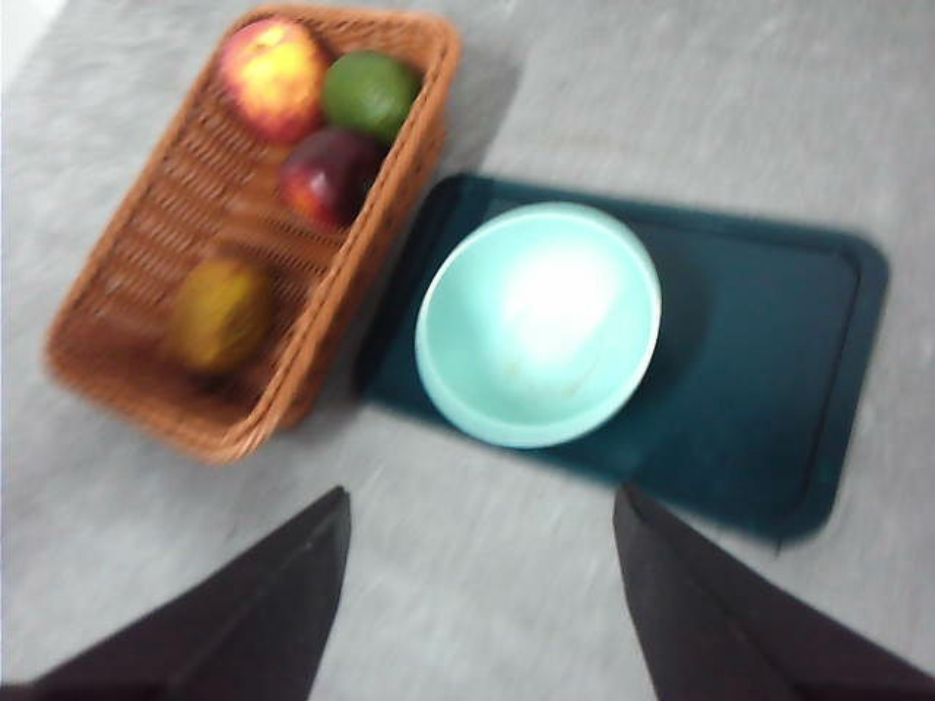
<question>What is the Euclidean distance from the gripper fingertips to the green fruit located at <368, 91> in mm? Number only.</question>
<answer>351</answer>
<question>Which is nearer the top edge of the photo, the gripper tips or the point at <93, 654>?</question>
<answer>The gripper tips.</answer>
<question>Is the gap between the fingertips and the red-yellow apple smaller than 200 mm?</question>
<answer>No.</answer>
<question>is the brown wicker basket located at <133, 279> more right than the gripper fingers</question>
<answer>No.</answer>
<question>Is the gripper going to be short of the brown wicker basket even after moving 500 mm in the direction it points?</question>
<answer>No.</answer>
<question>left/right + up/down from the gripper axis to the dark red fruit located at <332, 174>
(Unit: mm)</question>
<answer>88 left, 26 up</answer>
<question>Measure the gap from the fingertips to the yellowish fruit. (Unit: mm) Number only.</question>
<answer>315</answer>
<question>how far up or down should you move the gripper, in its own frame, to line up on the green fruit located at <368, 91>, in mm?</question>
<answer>73 up</answer>
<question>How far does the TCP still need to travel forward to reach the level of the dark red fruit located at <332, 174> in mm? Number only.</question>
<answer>302</answer>
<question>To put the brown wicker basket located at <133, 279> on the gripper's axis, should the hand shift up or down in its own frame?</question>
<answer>down</answer>
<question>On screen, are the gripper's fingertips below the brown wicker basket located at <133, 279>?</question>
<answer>Yes.</answer>
